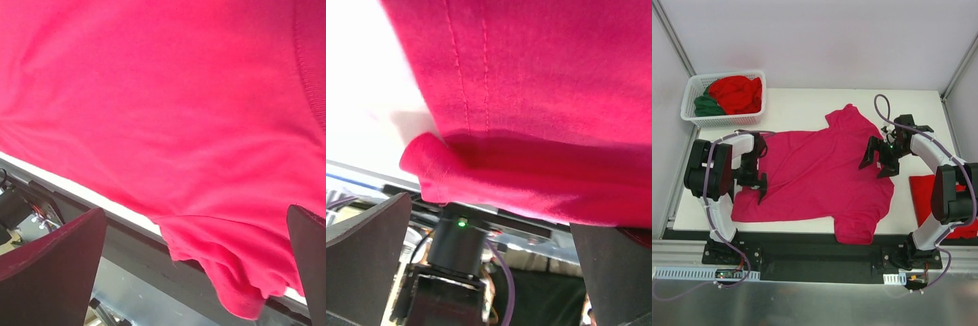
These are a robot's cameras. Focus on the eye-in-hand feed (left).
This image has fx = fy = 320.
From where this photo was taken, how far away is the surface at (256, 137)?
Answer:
7.8 inches
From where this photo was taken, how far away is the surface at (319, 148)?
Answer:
6.8 inches
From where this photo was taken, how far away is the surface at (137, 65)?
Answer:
8.9 inches
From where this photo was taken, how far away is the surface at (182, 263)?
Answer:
15.7 inches
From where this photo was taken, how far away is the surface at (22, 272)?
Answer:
3.4 inches
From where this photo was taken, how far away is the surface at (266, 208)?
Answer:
9.1 inches
